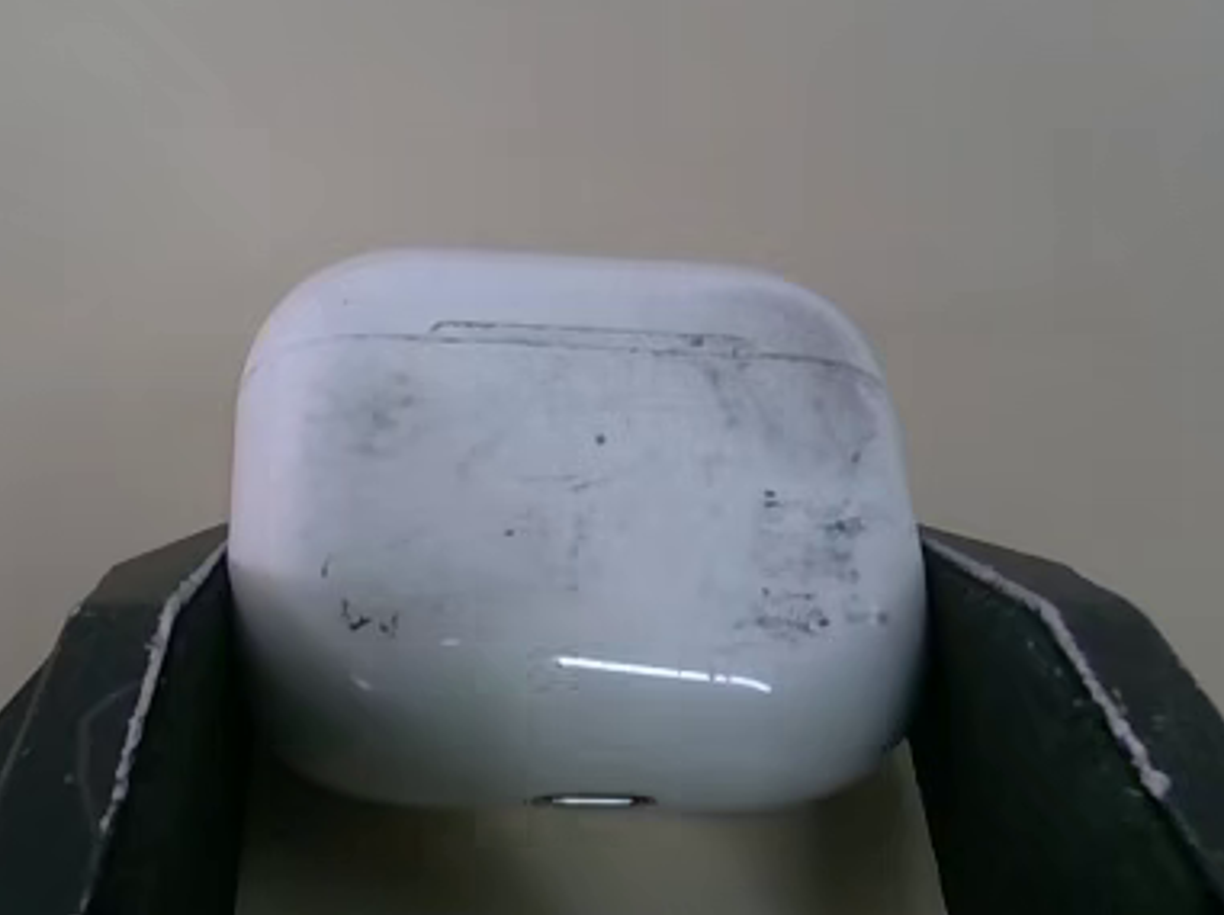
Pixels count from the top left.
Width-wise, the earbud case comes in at 47 mm.
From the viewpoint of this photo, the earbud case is 83 mm away.
